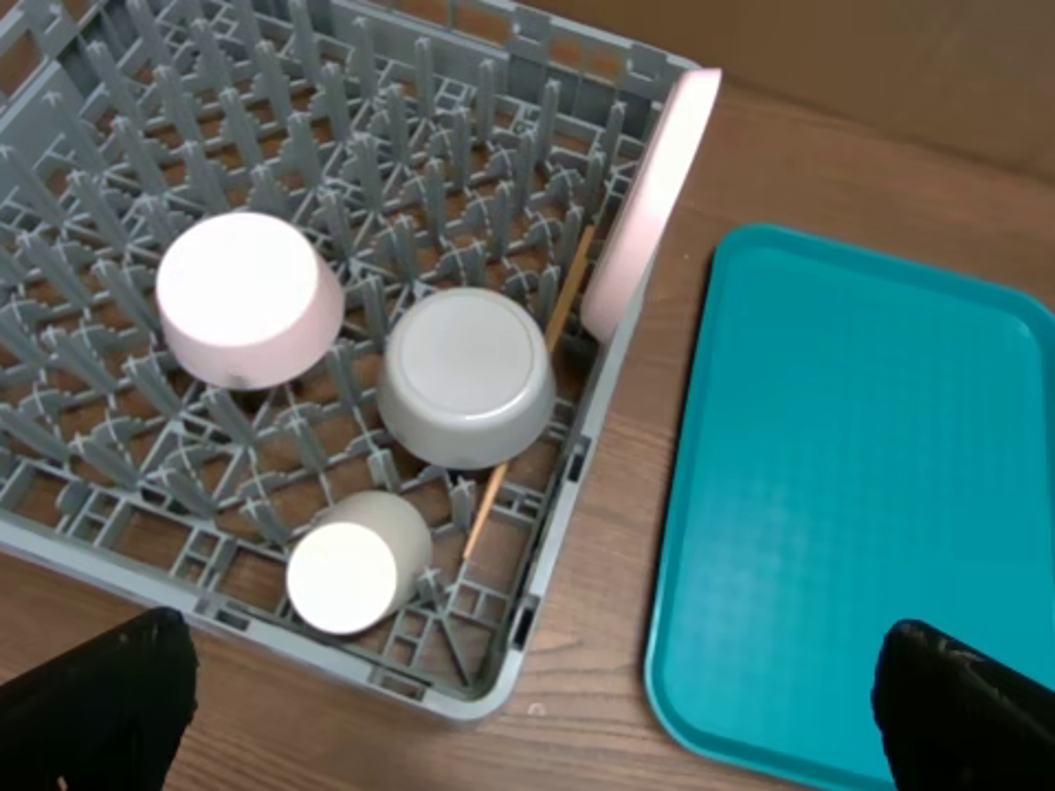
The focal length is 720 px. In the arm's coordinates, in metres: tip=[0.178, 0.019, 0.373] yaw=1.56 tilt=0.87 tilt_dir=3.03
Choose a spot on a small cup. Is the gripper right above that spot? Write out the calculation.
Small cup: at (464, 398)
Going straight down, the gripper lands at: (463, 694)
Offset right in the image ≈ -0.008 m
Offset up in the image ≈ 0.162 m
Image right, in the arm's axes = (cos(yaw), sin(yaw)) = (cos(1.56), sin(1.56)) = (0.011, 1.000)
Image up, in the arm's axes = (-sin(yaw), cos(yaw)) = (-1.000, 0.011)
Move = offset right × image right + offset up × image up = -0.008 × (0.011, 1.000) + 0.162 × (-1.000, 0.011) = (-0.162, -0.006) m
New position = tip + move = (0.178, 0.019) + (-0.162, -0.006) = (0.016, 0.013) m
Length of the move = √((-0.162)² + (-0.006)²) = 0.162 m
Lined up (within 0.02 m)? 0.162 ≥ 0.02, so no
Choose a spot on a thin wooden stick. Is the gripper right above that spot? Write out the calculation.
Thin wooden stick: at (563, 317)
Going straight down, the gripper lands at: (463, 694)
Offset right in the image ≈ 0.060 m
Offset up in the image ≈ 0.256 m
Image right, in the arm's axes = (cos(yaw), sin(yaw)) = (cos(1.56), sin(1.56)) = (0.011, 1.000)
Image up, in the arm's axes = (-sin(yaw), cos(yaw)) = (-1.000, 0.011)
Move = offset right × image right + offset up × image up = 0.060 × (0.011, 1.000) + 0.256 × (-1.000, 0.011) = (-0.255, 0.063) m
New position = tip + move = (0.178, 0.019) + (-0.255, 0.063) = (-0.077, 0.082) m
Length of the move = √((-0.255)² + 0.063²) = 0.263 m
Lined up (within 0.02 m)? 0.263 ≥ 0.02, so no
